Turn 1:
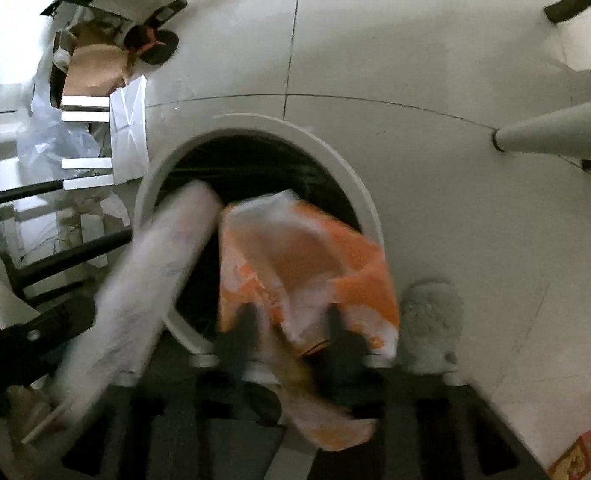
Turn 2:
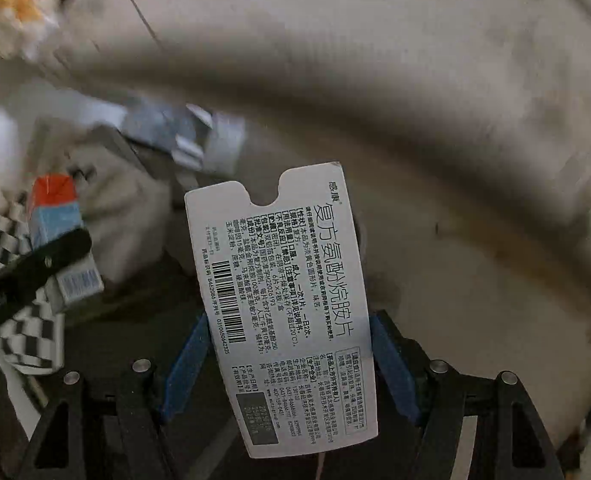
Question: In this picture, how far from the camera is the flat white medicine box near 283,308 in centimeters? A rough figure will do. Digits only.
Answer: 12

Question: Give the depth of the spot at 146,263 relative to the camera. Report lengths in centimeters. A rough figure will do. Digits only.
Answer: 56

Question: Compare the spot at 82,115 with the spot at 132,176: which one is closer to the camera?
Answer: spot at 132,176

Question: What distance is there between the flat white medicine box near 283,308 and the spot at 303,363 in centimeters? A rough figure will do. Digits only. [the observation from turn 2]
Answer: 3

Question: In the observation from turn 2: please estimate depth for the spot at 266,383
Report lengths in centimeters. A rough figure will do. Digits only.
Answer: 12

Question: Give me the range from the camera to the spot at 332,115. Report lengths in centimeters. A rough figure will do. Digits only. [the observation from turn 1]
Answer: 45

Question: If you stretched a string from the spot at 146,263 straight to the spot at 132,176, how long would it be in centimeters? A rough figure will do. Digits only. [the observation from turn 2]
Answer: 22

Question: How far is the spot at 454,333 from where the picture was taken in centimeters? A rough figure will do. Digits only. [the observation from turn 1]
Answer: 48

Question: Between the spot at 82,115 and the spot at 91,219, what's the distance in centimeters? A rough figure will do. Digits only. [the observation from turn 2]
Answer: 46

